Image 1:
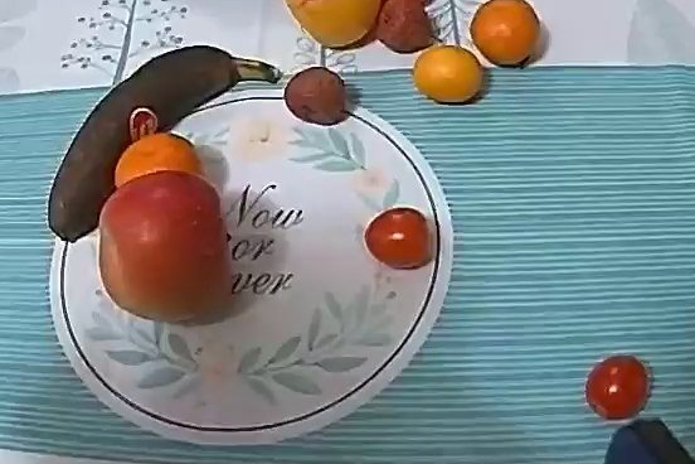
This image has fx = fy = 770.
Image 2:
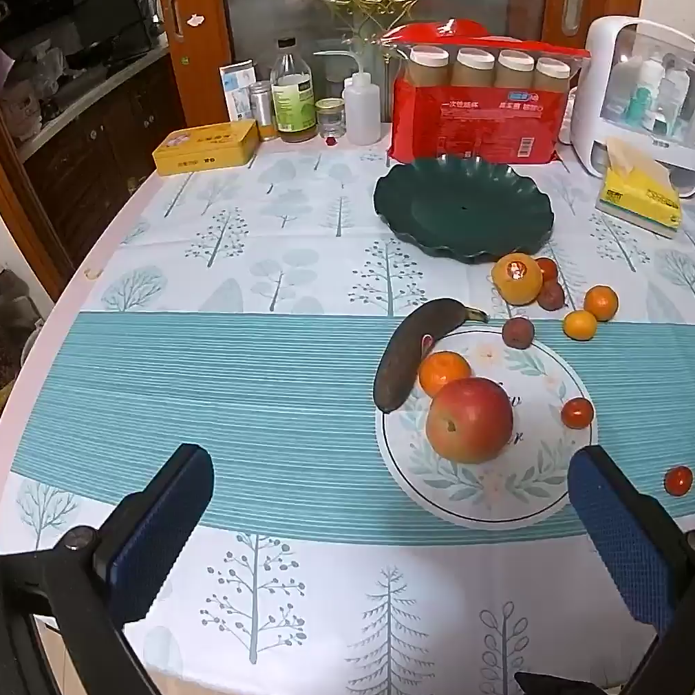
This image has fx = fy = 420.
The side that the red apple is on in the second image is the right.
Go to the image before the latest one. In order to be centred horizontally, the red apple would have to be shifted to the right.
